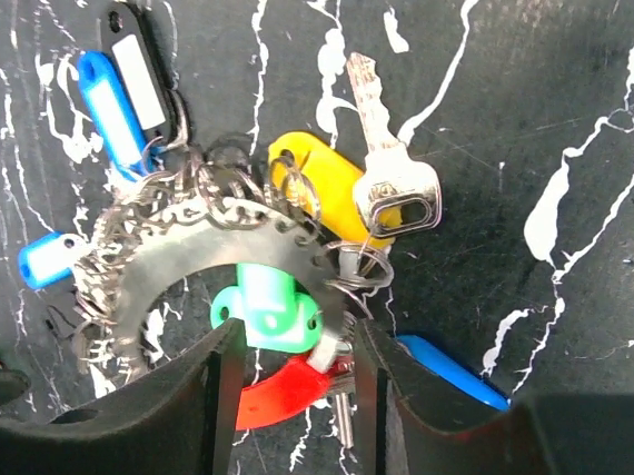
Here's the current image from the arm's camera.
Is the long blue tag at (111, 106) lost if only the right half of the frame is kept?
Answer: Yes.
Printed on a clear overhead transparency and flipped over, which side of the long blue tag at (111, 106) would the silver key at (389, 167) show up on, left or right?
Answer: Left.
